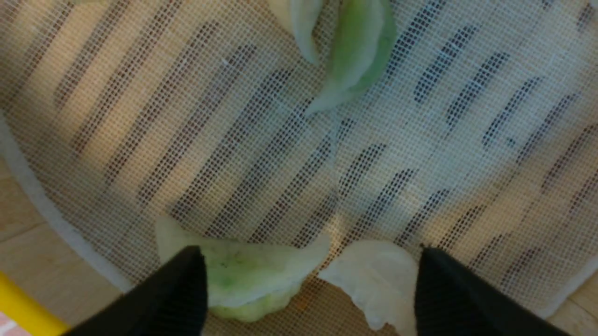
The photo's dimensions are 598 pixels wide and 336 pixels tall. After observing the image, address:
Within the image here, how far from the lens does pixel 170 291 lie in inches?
3.57

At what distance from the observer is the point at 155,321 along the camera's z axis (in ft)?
0.274

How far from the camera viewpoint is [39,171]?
0.456 feet

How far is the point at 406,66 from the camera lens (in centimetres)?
13.5

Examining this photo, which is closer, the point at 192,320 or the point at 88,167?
the point at 192,320

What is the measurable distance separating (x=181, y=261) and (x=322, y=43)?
79mm

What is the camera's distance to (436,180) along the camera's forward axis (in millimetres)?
140

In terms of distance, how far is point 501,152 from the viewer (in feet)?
0.457

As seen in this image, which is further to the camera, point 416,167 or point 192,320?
point 416,167

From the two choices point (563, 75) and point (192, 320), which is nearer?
point (192, 320)

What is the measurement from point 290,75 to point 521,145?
0.079 m

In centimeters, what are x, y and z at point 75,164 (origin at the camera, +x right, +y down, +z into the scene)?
(-7.4, -0.3, 13.9)

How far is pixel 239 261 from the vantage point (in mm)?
142

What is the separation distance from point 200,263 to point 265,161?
0.139ft

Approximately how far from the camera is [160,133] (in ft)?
0.453

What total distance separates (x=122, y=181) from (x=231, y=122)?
4.2cm

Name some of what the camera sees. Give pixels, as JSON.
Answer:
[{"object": "white mesh liner", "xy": [234, 139]}]

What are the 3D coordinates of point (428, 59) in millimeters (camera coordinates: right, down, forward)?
(41, -36, 134)
